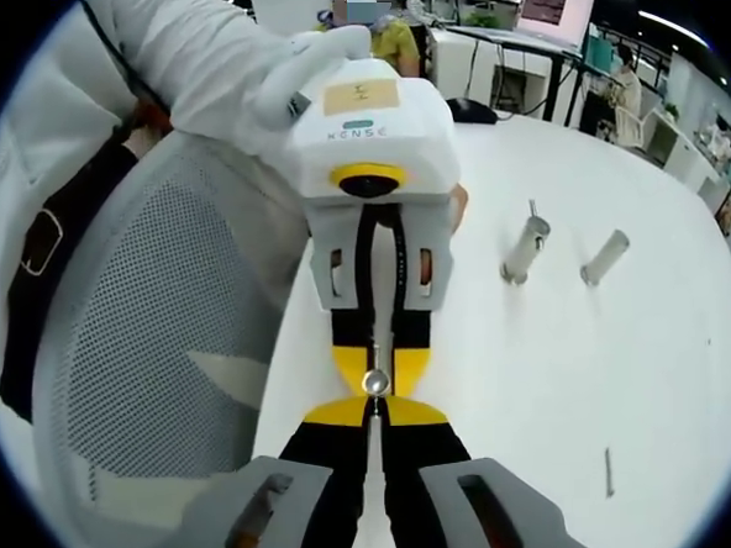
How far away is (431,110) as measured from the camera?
77mm

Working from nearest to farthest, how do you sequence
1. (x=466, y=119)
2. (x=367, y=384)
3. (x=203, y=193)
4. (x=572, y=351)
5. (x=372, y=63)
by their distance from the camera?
(x=372, y=63)
(x=367, y=384)
(x=572, y=351)
(x=203, y=193)
(x=466, y=119)

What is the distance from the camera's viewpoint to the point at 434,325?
19.3 cm

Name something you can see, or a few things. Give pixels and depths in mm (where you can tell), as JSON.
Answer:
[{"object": "spare cotter pin", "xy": [609, 472]}, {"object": "thin cotter pin", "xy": [375, 383], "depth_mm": 116}]

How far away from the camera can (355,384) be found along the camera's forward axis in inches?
5.76

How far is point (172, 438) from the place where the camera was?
0.129 m

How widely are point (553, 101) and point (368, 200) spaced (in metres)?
0.877

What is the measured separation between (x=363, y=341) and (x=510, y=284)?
0.142 meters

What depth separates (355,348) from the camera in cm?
14.4

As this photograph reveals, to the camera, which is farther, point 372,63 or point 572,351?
point 572,351

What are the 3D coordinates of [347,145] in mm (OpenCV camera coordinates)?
(-6, -41, 76)

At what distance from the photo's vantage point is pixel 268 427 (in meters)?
0.161

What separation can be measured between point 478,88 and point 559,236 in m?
1.774

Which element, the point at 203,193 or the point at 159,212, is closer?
the point at 159,212

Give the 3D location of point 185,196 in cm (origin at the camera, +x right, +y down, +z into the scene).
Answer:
(-15.6, -6.8, 18.1)

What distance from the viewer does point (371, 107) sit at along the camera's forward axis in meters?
0.072

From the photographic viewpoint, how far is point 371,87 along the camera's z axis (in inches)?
2.85
